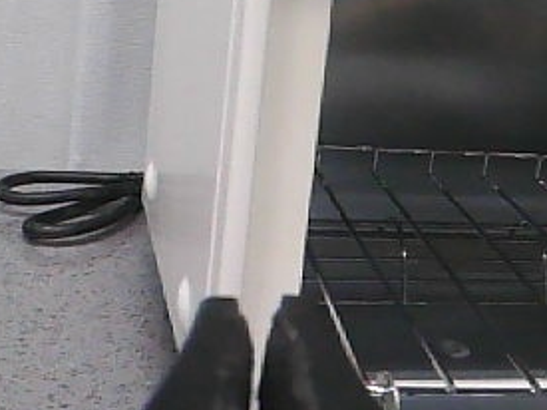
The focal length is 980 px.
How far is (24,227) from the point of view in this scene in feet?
1.628

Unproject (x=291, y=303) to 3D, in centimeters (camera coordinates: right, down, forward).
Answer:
(0.2, 1.1, 11.0)

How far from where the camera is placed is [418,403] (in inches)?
12.00

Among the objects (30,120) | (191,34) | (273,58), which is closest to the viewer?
(273,58)

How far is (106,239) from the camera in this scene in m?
0.513

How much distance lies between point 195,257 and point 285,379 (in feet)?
0.715

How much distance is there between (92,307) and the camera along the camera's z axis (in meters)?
0.440

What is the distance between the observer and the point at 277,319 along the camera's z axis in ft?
0.349

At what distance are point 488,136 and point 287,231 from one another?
0.906ft

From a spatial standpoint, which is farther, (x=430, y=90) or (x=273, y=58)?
(x=430, y=90)

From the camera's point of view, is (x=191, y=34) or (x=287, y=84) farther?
(x=191, y=34)

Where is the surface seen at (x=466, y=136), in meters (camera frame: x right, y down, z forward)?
(0.103, -0.037, 0.525)

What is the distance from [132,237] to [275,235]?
25.1 centimetres

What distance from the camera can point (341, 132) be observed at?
49.1 centimetres

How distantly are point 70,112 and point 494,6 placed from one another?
26.9 cm

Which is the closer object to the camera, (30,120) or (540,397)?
(540,397)

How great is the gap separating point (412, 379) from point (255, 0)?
5.00 inches

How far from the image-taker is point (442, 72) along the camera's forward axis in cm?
51.0

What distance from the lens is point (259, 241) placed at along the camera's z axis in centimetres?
27.8

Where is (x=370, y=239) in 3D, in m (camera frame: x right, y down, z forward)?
(0.045, 0.016, 0.459)

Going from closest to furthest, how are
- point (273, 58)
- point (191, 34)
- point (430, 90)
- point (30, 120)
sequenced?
point (273, 58) → point (191, 34) → point (430, 90) → point (30, 120)

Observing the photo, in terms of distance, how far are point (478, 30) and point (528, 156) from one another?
0.076 m

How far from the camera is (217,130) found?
280mm
